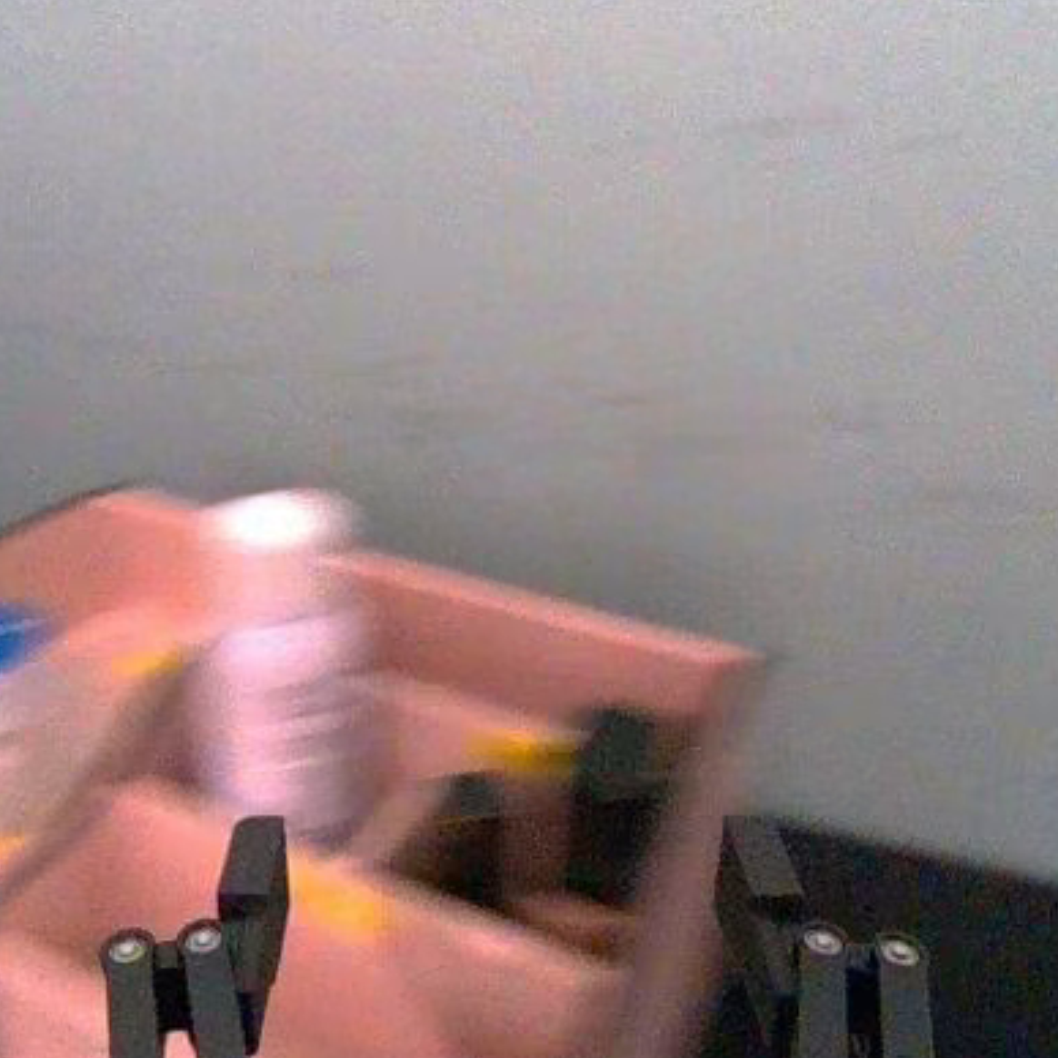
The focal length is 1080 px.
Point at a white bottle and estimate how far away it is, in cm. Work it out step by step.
Pixel: (287, 748)
Endpoints: (287, 492), (287, 827)
Span in the image = 827 - 492 = 335 px
Physical span ≈ 9.9 cm
Distance = focal length × physical span / span in the image = 1080 × 9.9 / 335 = 31.9 cm
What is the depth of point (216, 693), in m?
0.31
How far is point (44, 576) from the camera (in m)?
0.42
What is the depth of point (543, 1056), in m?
0.27
